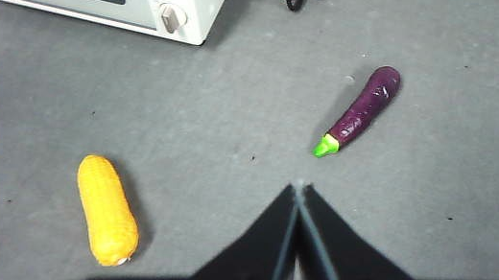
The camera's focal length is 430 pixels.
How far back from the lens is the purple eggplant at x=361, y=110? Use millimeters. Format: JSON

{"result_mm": 547}

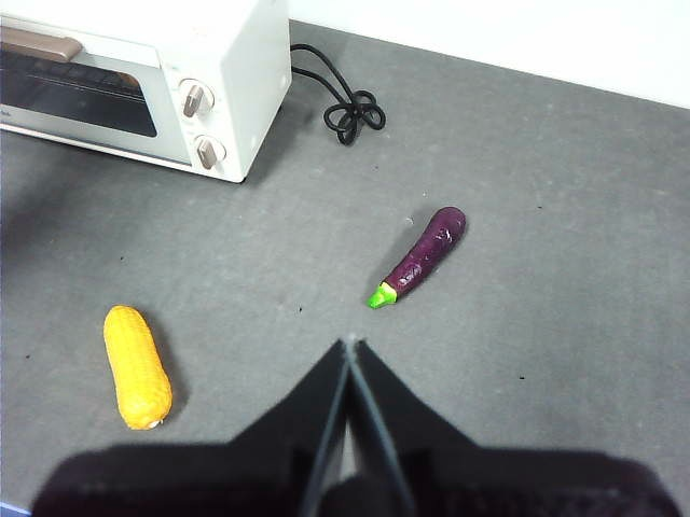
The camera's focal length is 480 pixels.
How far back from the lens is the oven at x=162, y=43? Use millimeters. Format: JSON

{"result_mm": 456}

